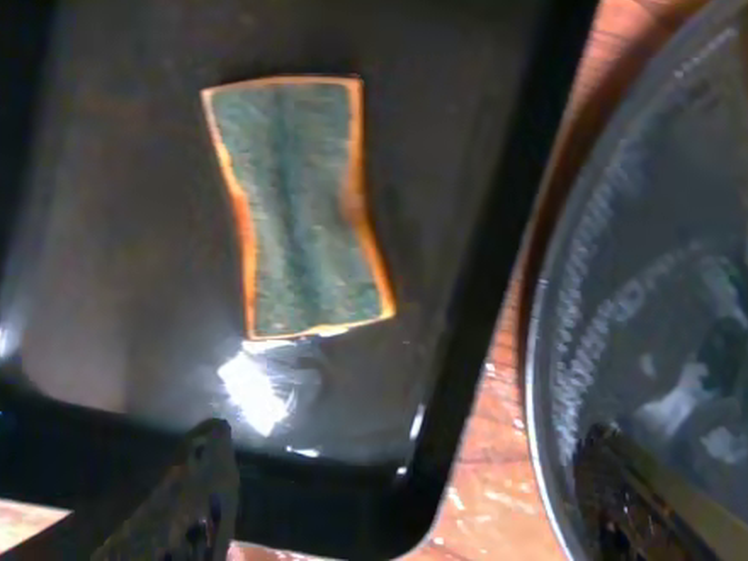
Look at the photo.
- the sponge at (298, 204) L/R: Left
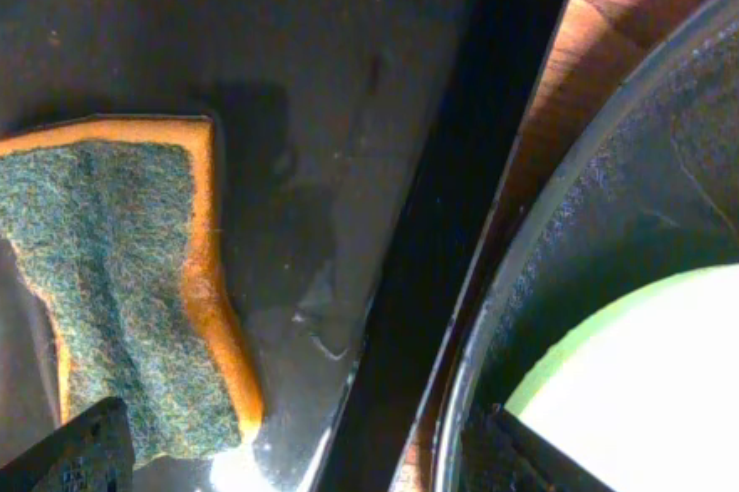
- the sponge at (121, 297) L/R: Left
